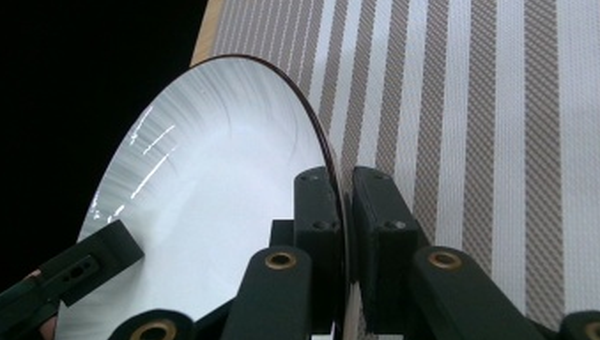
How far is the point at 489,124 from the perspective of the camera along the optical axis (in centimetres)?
15.5

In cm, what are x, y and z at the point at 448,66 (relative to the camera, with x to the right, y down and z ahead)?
(6.9, -4.8, 17.8)

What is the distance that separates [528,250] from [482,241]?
0.052ft

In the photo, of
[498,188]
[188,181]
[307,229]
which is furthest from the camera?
[188,181]

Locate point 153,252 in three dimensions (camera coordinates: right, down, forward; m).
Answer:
(-0.076, 0.043, 0.199)

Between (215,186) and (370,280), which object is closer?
(370,280)

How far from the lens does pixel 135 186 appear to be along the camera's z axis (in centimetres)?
20.9

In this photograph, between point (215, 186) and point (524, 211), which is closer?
point (524, 211)

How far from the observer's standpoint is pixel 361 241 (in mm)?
84

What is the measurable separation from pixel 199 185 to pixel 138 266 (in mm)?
56

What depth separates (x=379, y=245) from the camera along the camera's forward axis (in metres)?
0.075

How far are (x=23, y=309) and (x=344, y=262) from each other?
0.505 feet

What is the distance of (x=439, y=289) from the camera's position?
0.202 ft

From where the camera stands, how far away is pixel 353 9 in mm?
240

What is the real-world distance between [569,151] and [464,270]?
9.5cm

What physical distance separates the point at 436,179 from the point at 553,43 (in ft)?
0.226

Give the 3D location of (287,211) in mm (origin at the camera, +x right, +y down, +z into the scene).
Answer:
(-5, 16, 146)

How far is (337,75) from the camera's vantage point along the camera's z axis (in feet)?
0.760

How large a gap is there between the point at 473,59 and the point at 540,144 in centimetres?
5.2

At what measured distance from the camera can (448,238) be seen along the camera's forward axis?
0.500 feet

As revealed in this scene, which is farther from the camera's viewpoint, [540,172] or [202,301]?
[202,301]

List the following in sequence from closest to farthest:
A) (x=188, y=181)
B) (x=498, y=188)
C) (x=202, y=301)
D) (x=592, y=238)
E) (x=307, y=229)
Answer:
(x=307, y=229) → (x=592, y=238) → (x=498, y=188) → (x=202, y=301) → (x=188, y=181)

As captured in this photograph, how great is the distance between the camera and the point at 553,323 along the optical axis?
4.71 inches
